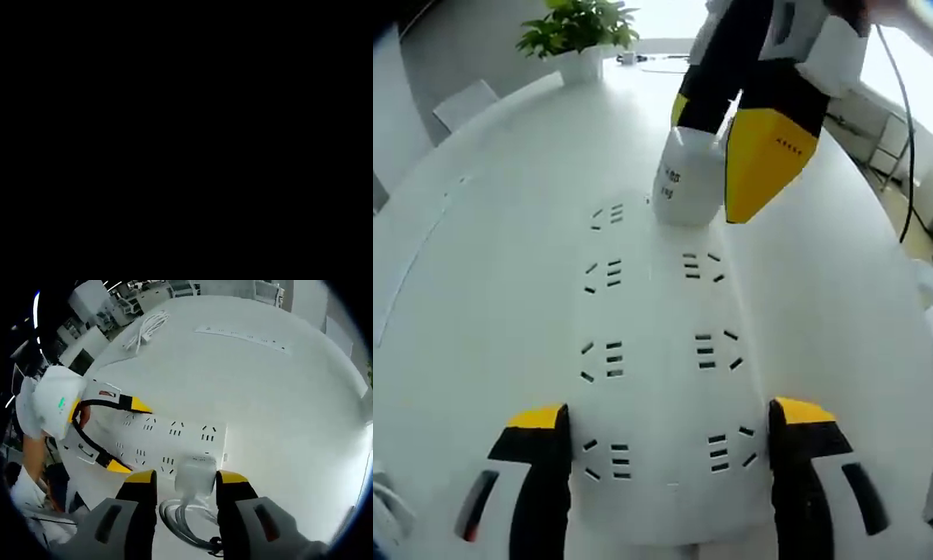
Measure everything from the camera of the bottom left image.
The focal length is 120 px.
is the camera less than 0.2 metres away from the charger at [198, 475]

yes

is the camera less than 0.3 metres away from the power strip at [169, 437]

yes

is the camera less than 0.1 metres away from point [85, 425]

no

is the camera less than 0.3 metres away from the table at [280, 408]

yes

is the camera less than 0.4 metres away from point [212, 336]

yes

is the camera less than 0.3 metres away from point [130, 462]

yes

